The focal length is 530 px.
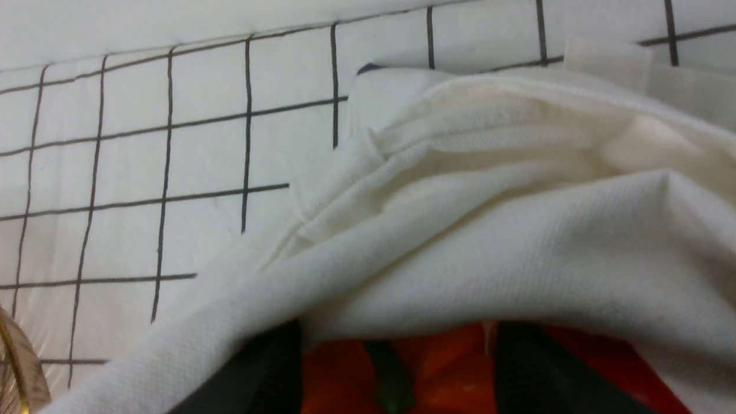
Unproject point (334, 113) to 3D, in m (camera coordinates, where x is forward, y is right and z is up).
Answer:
(0.251, -0.016, 0.044)

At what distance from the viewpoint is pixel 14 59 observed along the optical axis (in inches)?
12.57

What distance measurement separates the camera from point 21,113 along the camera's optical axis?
32.0 cm

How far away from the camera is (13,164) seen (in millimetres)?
314

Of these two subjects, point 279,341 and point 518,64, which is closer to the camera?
point 279,341

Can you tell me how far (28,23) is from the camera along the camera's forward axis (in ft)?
0.93

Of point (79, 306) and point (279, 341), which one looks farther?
point (79, 306)

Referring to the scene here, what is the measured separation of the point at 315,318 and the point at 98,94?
25.0cm

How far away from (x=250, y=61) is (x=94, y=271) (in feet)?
0.44

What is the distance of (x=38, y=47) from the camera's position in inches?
12.03

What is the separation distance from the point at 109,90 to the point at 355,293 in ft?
0.82

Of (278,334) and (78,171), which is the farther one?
(78,171)

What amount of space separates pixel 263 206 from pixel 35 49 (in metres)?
0.17

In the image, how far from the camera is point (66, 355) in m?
0.27

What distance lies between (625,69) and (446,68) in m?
0.07

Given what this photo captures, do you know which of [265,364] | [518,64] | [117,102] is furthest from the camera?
[117,102]

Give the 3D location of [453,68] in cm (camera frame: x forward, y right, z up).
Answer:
(23.7, 3.8, 6.2)

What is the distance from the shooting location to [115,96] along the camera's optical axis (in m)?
0.30

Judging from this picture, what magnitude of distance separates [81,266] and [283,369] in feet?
0.74

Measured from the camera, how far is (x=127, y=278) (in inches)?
10.70

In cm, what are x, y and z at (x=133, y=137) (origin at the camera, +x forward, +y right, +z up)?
(28.6, -12.4, 3.7)

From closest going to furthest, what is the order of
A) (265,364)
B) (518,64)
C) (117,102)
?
(265,364), (518,64), (117,102)

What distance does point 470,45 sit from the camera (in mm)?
237
